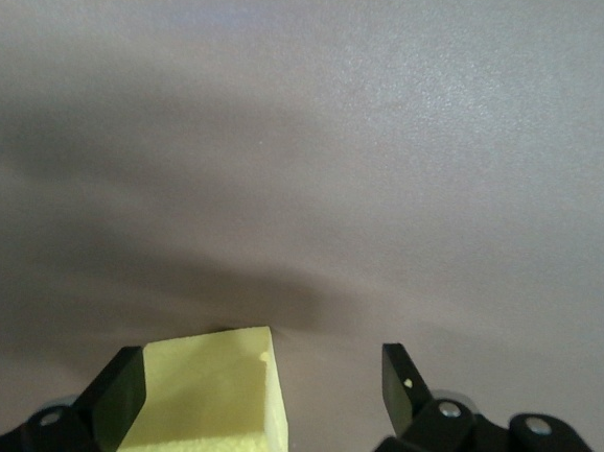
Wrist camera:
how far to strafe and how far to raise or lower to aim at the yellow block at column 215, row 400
0.6 inches to the left, then 0.2 inches down

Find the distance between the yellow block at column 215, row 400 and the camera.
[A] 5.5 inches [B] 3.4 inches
[A] 5.5 inches

